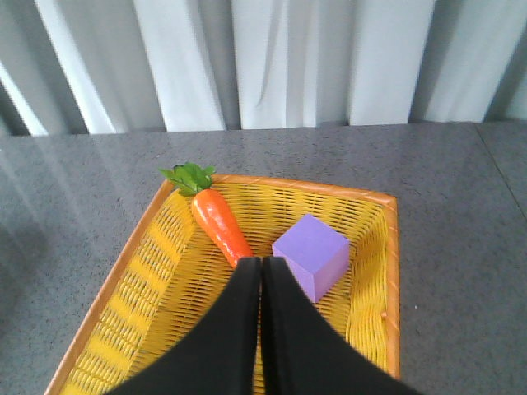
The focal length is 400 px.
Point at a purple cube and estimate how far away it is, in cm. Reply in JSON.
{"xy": [315, 251], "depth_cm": 42.9}
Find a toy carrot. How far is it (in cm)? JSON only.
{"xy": [211, 211], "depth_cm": 48.0}
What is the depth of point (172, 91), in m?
0.65
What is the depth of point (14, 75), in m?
0.62
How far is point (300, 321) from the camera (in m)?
0.08
